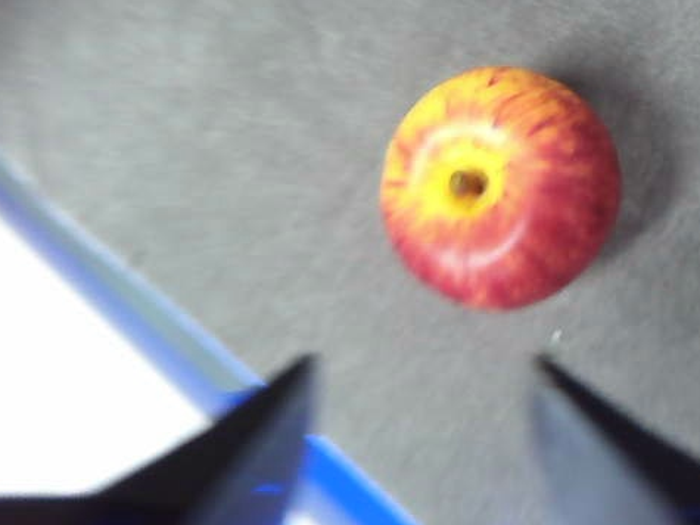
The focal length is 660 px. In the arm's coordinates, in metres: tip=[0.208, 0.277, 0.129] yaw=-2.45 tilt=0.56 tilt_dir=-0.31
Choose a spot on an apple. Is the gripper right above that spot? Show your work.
Apple: pixel (501, 183)
Where the gripper would land: (527, 340)
Error right in the picture ≈ 0.004 m
Error up in the picture ≈ 0.047 m
Picture right, in the arm's axes = (cos(yaw), sin(yaw)) = (cos(-2.45), sin(-2.45)) = (-0.770, -0.638)
Picture up, in the arm's axes = (-sin(yaw), cos(yaw)) = (0.638, -0.770)
Move = error right × picture right + error up × picture up = 0.004 × (-0.770, -0.638) + 0.047 × (0.638, -0.770) = (0.027, -0.039) m
Target = tip + move = (0.208, 0.277) + (0.027, -0.039) = (0.235, 0.238) m
Length of the move = √(0.027² + (-0.039)²) = 0.047 m
Lined up (within 0.02 m)? 0.047 ≥ 0.02, so no
